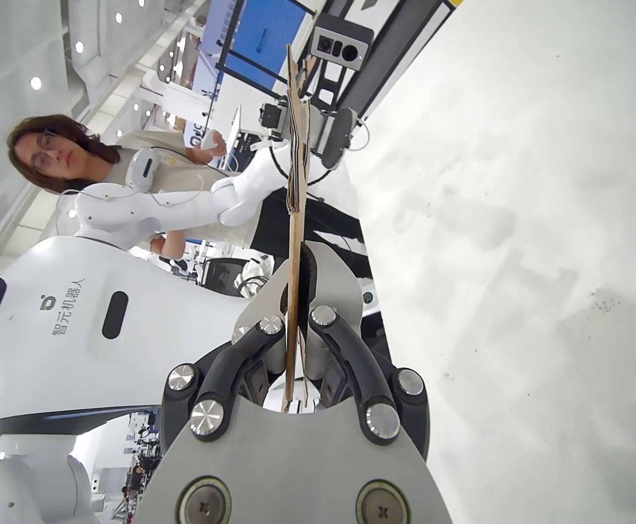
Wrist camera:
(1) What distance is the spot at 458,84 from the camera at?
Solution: The depth is 400 millimeters.
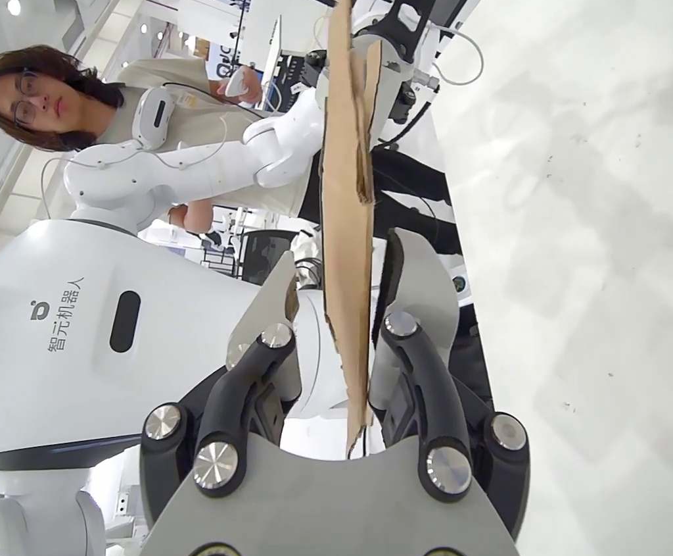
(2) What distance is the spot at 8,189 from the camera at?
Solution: The depth is 3433 millimeters.
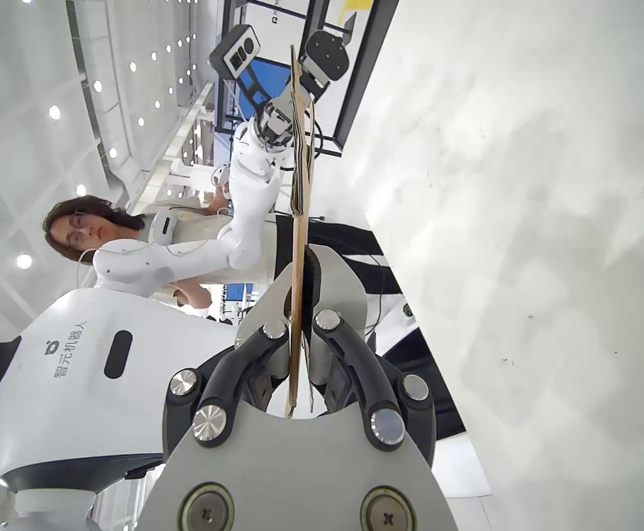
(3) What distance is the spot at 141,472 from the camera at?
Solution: The depth is 355 millimeters.
